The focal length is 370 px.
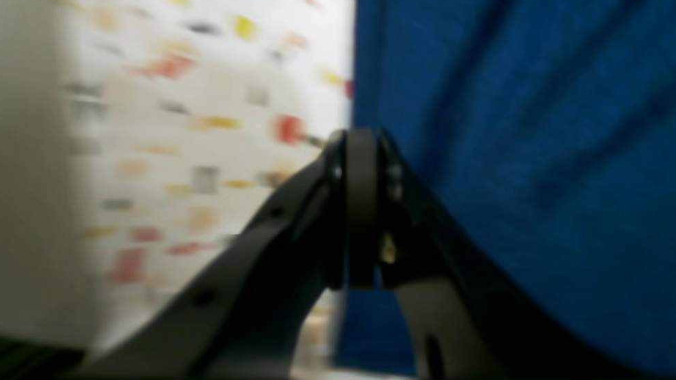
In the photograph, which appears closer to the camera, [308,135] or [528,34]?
[528,34]

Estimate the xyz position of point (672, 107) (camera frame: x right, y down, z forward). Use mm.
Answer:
(121, -30, 127)

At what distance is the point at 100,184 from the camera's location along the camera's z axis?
0.642ft

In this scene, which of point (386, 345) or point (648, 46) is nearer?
point (648, 46)

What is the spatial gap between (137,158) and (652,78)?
0.226 metres

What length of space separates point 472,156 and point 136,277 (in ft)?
0.599

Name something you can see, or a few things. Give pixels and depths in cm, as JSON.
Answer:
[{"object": "shirt", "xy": [564, 131], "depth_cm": 14.0}]

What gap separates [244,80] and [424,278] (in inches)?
5.22

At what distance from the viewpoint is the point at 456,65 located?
0.481ft

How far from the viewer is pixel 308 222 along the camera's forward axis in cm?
8.8

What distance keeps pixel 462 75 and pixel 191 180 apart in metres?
0.138

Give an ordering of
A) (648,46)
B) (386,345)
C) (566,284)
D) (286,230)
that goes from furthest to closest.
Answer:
(386,345), (566,284), (648,46), (286,230)

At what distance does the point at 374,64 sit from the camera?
0.156m

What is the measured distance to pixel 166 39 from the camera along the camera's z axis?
17.9cm

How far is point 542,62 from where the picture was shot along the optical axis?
13.7 cm

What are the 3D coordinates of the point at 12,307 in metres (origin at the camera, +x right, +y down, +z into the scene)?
(-0.214, 0.077, 0.257)

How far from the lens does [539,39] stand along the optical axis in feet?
0.444

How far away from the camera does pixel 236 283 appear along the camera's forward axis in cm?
6.8
